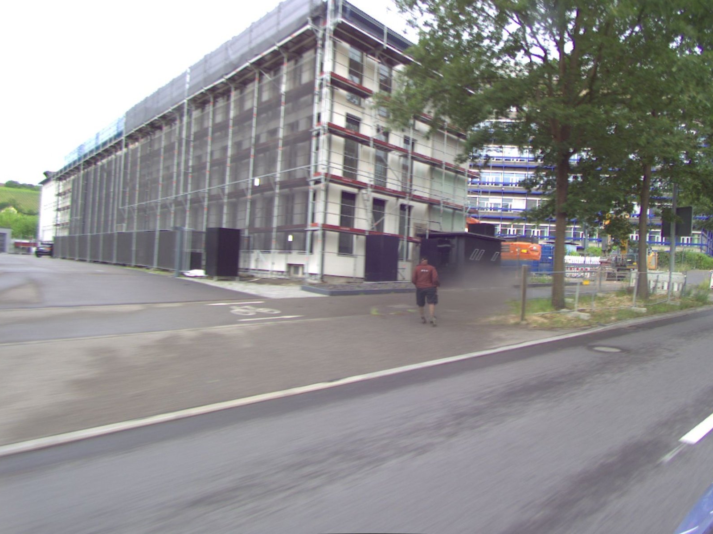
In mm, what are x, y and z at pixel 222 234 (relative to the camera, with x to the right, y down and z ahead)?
(-5233, -1213, 17547)

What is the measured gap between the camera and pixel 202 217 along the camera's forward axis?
2614 centimetres

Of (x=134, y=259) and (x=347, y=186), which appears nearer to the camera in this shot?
(x=347, y=186)

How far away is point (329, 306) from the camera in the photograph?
441 inches

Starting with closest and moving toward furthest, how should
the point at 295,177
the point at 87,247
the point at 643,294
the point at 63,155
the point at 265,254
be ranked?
the point at 643,294
the point at 295,177
the point at 265,254
the point at 87,247
the point at 63,155

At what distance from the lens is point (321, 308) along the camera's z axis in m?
10.7

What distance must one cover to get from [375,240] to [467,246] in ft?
19.8

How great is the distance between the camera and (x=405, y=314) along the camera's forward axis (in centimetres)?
1030

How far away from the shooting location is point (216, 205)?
2471cm

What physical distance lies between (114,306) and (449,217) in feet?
60.4

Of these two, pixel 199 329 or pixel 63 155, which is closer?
pixel 199 329

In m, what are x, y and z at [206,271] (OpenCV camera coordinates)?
(-5.95, 0.18, 17.84)

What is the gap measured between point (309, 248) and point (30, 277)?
9.19 metres

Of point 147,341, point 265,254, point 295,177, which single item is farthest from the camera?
point 265,254

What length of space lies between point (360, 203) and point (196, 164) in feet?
40.7

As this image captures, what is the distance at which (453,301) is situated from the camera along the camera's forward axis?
11.0 m

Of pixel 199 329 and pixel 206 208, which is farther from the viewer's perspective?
pixel 206 208

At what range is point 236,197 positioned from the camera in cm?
2314

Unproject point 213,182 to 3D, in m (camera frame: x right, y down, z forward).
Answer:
(-8.02, -4.62, 25.21)

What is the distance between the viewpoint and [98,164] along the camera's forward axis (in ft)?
147

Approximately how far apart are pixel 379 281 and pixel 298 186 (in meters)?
6.46

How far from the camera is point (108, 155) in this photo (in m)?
46.2

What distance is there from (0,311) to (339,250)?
12723 millimetres
